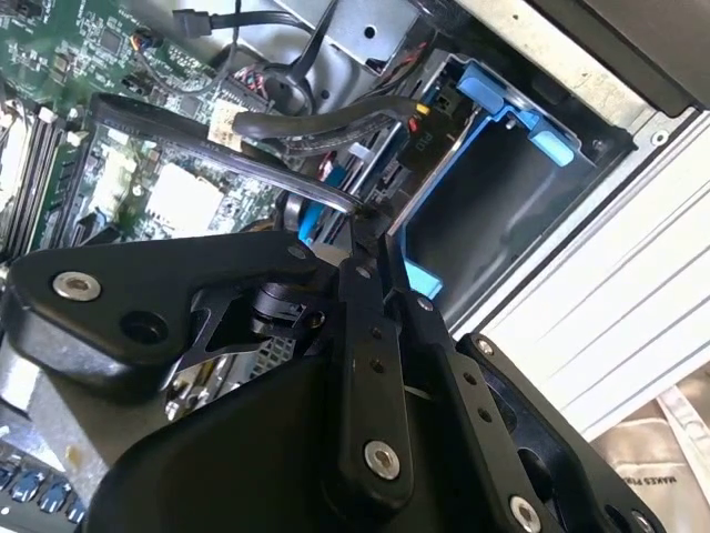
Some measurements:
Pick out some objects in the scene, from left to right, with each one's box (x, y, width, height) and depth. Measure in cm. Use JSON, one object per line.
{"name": "green motherboard", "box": [0, 0, 278, 259], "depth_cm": 31.6}
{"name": "black cable", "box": [90, 93, 273, 120], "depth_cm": 13.1}
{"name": "black cable", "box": [132, 0, 110, 95], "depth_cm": 26.2}
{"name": "black cable connector", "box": [173, 9, 40, 30], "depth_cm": 24.0}
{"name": "black cable", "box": [210, 11, 101, 21], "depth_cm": 24.9}
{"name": "black cable", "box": [233, 95, 187, 45], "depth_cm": 12.6}
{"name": "black cable", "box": [255, 0, 83, 114], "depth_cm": 21.1}
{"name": "black cable", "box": [358, 50, 70, 50], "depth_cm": 20.4}
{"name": "blue drive bracket", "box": [405, 258, 39, 41], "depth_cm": 18.6}
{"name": "blue drive bracket", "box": [457, 63, 124, 104], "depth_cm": 14.3}
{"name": "white ribbed panel", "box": [484, 117, 226, 322], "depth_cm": 36.8}
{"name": "beige fabric bag", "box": [592, 396, 118, 137], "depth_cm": 53.0}

